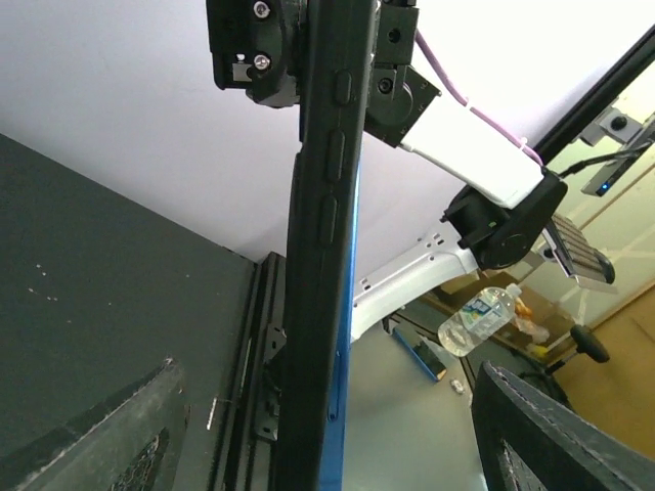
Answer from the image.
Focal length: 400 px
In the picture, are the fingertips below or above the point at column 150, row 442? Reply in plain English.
The fingertips appear above the point at column 150, row 442 in the picture.
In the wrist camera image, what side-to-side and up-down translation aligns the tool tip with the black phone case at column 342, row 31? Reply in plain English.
It needs 0.002 m right and 0.076 m up.
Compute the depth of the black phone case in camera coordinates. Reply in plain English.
The depth is 0.079 m.
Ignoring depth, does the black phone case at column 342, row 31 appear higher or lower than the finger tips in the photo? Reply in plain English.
In the photo, the black phone case at column 342, row 31 appears higher than the finger tips.
